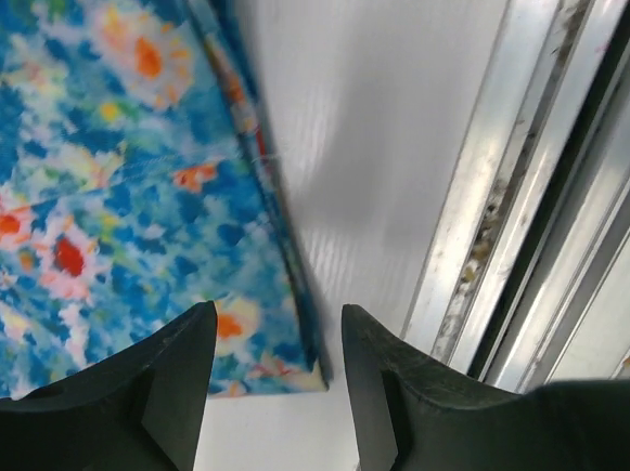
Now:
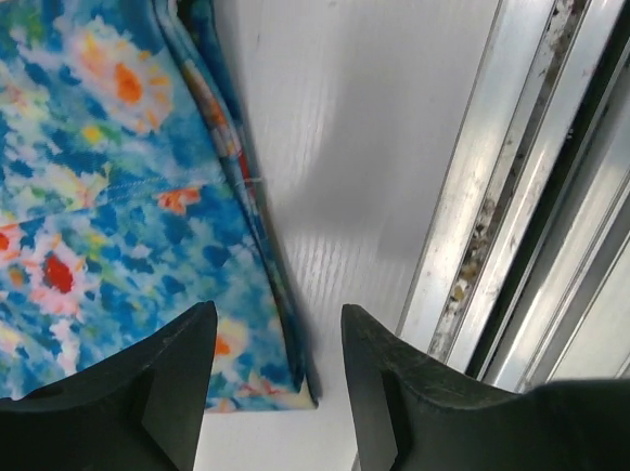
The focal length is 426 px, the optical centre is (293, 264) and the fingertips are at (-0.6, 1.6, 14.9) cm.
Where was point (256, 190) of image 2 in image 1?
[272, 167]
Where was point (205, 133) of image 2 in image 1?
[223, 108]
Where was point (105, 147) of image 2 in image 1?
[122, 125]
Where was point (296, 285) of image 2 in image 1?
[309, 266]
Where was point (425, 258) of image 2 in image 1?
[437, 237]
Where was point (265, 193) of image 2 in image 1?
[280, 171]
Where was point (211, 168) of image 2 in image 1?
[229, 144]
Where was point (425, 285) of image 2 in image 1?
[437, 265]
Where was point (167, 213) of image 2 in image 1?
[182, 192]
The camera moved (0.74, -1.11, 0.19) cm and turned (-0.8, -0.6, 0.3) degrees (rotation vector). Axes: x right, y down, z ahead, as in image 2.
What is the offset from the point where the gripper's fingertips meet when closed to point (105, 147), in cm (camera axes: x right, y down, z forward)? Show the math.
Same point in image 1: (122, 125)
Lens distortion: small
Without the rotation = (122, 125) rotated by (0.8, 0.6, -0.3) degrees = (126, 120)
Disparity in y = 120 − 147 = -27 px
Pixels from centre = 120 − 264 = -144 px
Depth = (focal length × move down − pixels from centre × move ahead) / disparity = (426 × (-1.11) − (-144) × 0.19) / (-27) = (-472.86 − (-27.36)) / (-27) = -445.5 / (-27) = 16.5 cm
Right of the camera = (x − centre x) × depth / focal length = (105 − 293) × 16.5 / 426 = -7.3 cm
Down from the camera = (y − centre y) × depth / focal length = (147 − 264) × 16.5 / 426 = -4.5 cm
From the fingertips = (right, down, depth) − fingertips = (-7.3, -4.5, 16.5) − (-0.6, 1.6, 14.9) = (-6.7, -6.1, 1.6) cm
Is that point where the fingertips would close? no
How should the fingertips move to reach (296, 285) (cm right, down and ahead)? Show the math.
Same point in image 1: (309, 266)
Lens distortion: small
Without the rotation = (309, 266) rotated by (0.8, 0.6, -0.3) degrees = (313, 260)
Disparity in y = 260 − 285 = -25 px
Pixels from centre = 260 − 264 = -4 px
Depth = (focal length × move down − pixels from centre × move ahead) / disparity = (426 × (-1.11) − (-4) × 0.19) / (-25) = (-472.86 − (-0.76)) / (-25) = -472.1 / (-25) = 18.9 cm
Right of the camera = (x − centre x) × depth / focal length = (296 − 293) × 18.9 / 426 = 0.1 cm
Down from the camera = (y − centre y) × depth / focal length = (285 − 264) × 18.9 / 426 = 0.9 cm
From the fingertips = (right, down, depth) − fingertips = (0.1, 0.9, 18.9) − (-0.6, 1.6, 14.9) = (0.7, -0.7, 4.0) cm
Is that point where the fingertips would close? no
